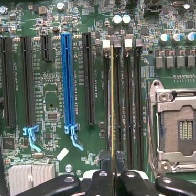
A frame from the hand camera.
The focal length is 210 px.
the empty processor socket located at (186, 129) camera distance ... 21cm.
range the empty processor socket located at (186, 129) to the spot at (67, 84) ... 13cm.
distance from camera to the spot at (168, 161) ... 21cm.
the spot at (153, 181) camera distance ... 21cm.
